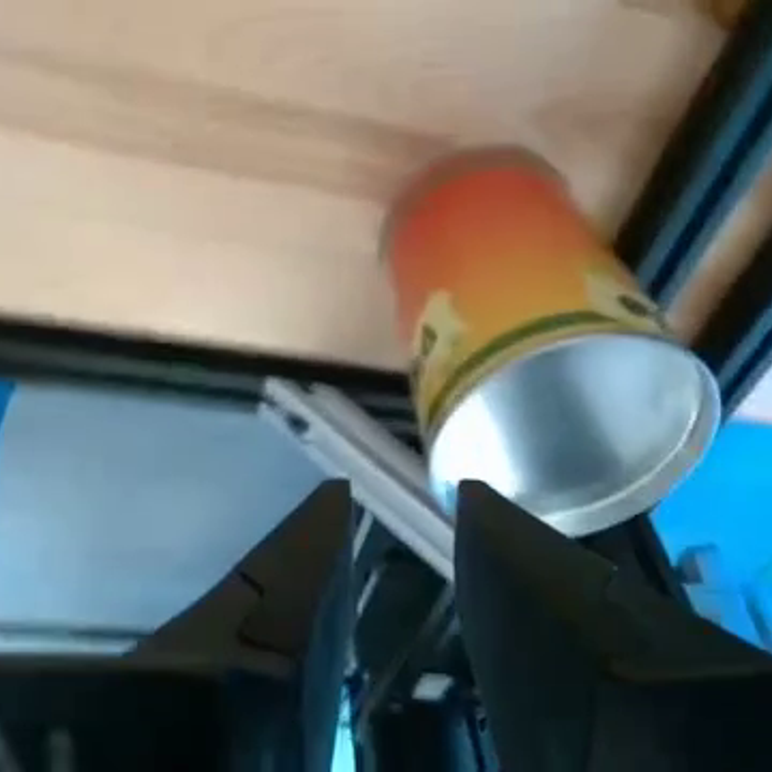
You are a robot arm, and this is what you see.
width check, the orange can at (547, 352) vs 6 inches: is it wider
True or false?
false

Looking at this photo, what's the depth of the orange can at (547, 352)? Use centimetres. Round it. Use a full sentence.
The orange can at (547, 352) has a depth from the camera of 16 centimetres.

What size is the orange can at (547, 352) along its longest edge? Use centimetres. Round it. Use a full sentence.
The true length of the orange can at (547, 352), not its pixel size, is 12 centimetres.

